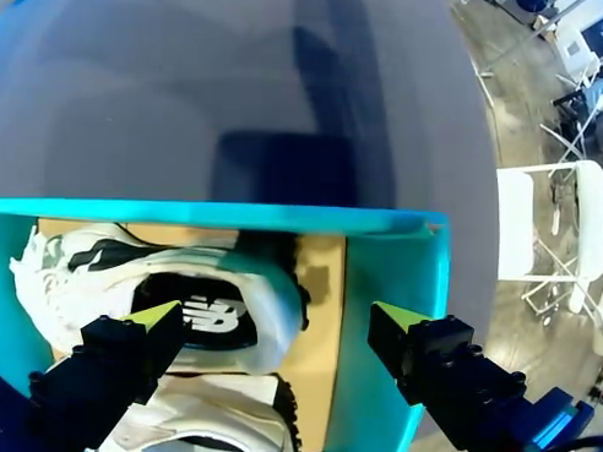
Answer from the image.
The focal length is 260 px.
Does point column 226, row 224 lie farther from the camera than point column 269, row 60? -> No.
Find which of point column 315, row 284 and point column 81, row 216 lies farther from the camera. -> Point column 315, row 284.
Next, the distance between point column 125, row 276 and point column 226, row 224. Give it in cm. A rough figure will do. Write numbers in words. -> Eight centimetres.
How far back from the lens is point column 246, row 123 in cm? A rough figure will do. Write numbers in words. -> Twenty-three centimetres.
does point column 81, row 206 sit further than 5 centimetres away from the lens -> Yes.
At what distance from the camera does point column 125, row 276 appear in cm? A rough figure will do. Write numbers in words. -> Twelve centimetres.
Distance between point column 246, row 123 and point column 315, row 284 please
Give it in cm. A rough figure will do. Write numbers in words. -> Seventeen centimetres.
